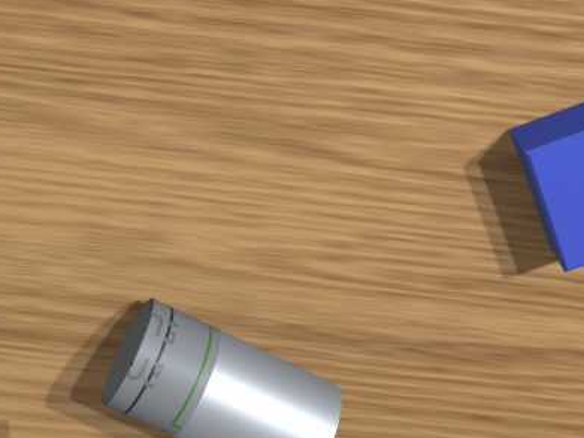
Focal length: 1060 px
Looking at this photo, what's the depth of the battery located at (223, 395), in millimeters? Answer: 291mm
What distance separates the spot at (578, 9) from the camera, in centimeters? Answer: 27.9cm
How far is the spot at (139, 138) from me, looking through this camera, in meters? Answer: 0.290m
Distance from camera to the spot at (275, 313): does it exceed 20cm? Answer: yes
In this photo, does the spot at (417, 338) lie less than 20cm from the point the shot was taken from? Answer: no
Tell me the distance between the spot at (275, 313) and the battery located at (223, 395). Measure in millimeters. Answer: 35mm
